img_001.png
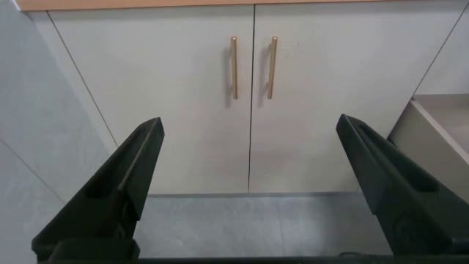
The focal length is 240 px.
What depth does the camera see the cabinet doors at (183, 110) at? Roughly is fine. 59 cm
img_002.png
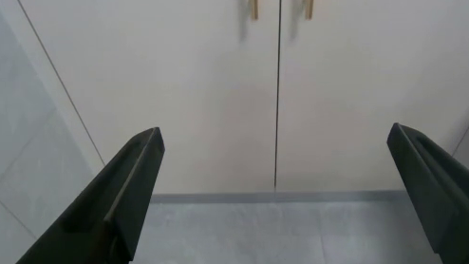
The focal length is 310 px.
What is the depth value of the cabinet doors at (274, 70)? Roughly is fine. 53 cm
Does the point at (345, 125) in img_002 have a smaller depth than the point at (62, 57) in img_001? Nope
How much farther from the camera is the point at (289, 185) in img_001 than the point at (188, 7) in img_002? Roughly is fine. 38 cm
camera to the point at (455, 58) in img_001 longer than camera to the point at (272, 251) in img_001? Nope
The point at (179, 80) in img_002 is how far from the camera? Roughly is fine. 55 cm
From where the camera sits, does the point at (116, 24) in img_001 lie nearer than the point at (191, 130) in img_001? Yep
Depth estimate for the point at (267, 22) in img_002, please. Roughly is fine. 48 cm
